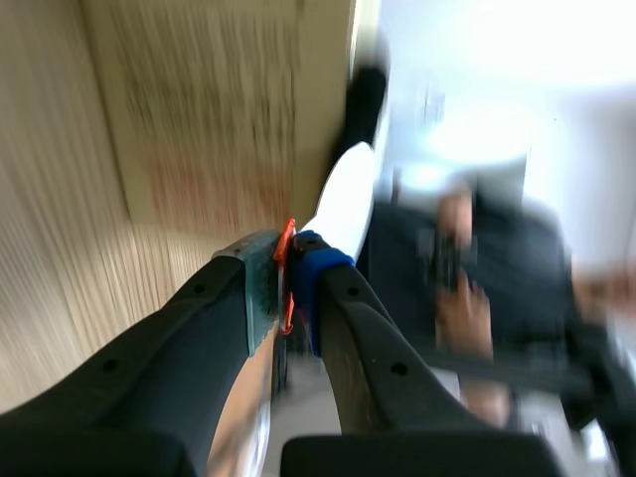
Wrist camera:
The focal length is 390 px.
### depth from camera for the surface at [427, 165]
Tell me briefly.
Roughly 2.8 meters.

### Is the surface at [27, 137] nearer than 0.081 meters to the camera or not? Write 1 for yes and 0 for no.
0

### Give me the depth of the surface at [588, 224]. Tell me briefly.
Looks like 2.5 meters.

